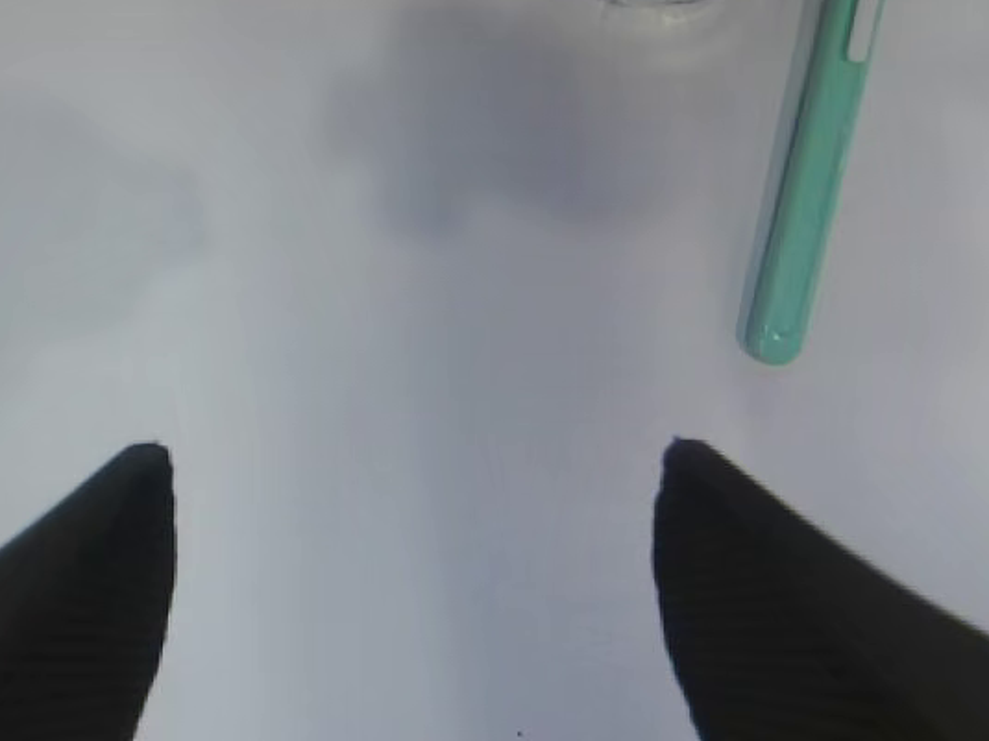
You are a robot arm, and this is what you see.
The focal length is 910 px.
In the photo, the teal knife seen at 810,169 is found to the right of the gripper.
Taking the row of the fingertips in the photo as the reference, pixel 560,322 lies above it.
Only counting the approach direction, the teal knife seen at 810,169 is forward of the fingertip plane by 6.4 inches.
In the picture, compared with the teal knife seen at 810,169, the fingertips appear lower.
